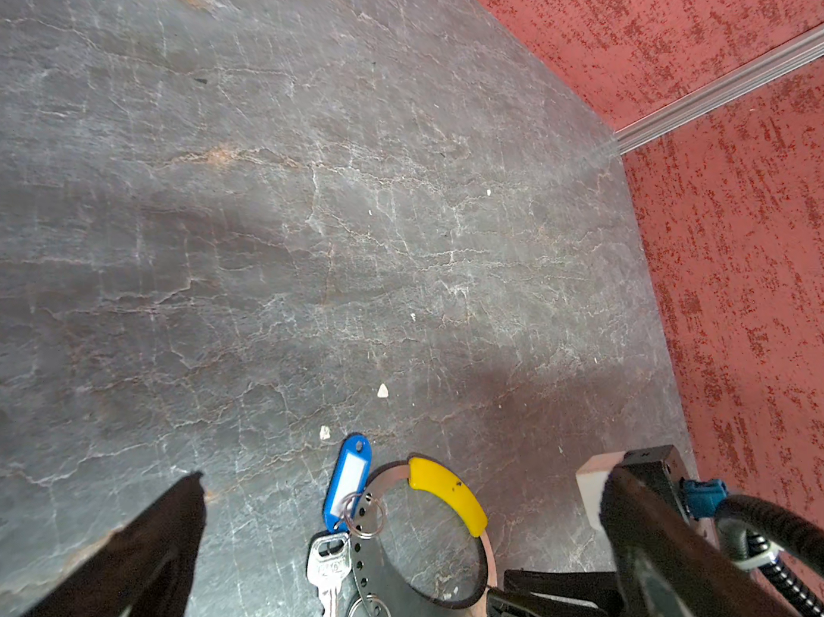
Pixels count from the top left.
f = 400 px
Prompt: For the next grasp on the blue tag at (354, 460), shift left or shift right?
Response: Left, I think.

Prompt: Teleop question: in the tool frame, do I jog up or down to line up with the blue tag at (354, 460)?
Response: Move the gripper down.

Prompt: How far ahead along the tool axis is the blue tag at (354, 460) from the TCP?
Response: About 0.102 m, forward only.

